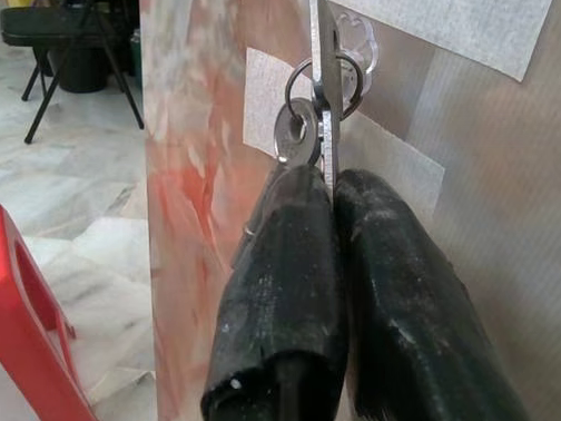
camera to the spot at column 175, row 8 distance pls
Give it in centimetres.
25.1 centimetres
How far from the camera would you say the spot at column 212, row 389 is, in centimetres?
6.2 centimetres
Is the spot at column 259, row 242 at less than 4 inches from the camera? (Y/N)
Y
